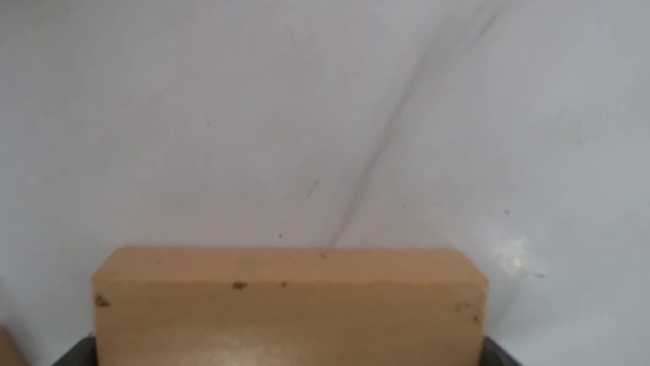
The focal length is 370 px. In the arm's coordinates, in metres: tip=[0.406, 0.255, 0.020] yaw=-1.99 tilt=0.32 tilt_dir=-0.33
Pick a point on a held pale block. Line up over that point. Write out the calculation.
Held pale block: at (286, 322)
Going straight down, the gripper lands at: (284, 363)
Offset right in the picture ≈ 0.000 m
Offset up in the picture ≈ 0.019 m
Picture right, in the arm's axes = (cos(yaw), sin(yaw)) = (cos(-1.99), sin(-1.99)) = (-0.407, -0.913)
Picture up, in the arm's axes = (-sin(yaw), cos(yaw)) = (0.913, -0.407)
Move = offset right × picture right + offset up × picture up = 0.000 × (-0.407, -0.913) + 0.019 × (0.913, -0.407) = (0.017, -0.008) m
Target = tip + move = (0.406, 0.255) + (0.017, -0.008) = (0.423, 0.247) m
Length of the move = √(0.017² + (-0.008)²) = 0.019 m
Lined up already (within 0.02 m)? 0.019 < 0.02, so yes
